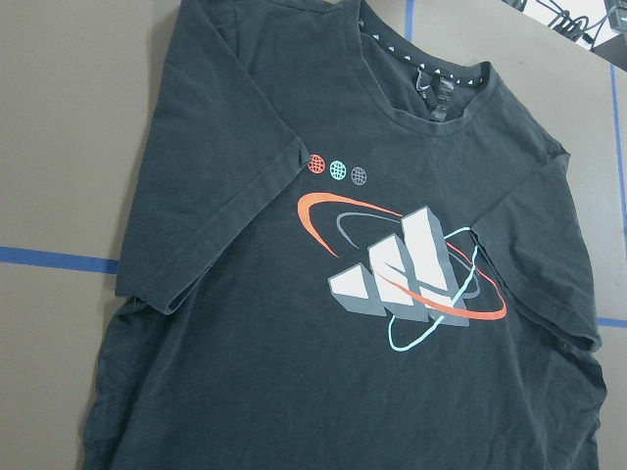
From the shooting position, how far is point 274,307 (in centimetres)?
37.1

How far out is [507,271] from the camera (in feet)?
1.64

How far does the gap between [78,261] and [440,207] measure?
334mm

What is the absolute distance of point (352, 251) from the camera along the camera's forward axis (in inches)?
16.22

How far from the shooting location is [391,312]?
41.8 centimetres

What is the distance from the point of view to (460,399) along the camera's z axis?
0.44m

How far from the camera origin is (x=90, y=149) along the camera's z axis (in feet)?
1.07

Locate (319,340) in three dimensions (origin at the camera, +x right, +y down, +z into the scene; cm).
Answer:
(0.5, 8.6, 38.2)

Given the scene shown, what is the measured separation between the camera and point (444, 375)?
0.43 metres

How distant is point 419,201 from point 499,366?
0.19 m

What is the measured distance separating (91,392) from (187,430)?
2.78 inches

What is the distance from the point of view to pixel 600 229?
61.3 centimetres

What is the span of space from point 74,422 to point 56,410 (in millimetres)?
14

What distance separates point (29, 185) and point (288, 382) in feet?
0.77

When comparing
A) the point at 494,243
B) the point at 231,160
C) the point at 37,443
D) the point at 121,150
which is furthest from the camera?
the point at 494,243

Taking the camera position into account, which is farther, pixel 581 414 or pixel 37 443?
pixel 581 414

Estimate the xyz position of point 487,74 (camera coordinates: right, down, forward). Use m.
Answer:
(0.203, -0.191, 0.533)

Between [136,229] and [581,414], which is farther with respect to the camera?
[581,414]

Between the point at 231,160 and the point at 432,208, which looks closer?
the point at 231,160

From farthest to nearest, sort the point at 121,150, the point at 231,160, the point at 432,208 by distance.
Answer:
the point at 432,208
the point at 231,160
the point at 121,150

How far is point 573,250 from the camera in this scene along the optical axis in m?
0.53

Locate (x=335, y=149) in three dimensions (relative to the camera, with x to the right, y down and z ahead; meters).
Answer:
(0.020, -0.082, 0.424)

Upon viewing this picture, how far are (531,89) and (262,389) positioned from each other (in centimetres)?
50.7
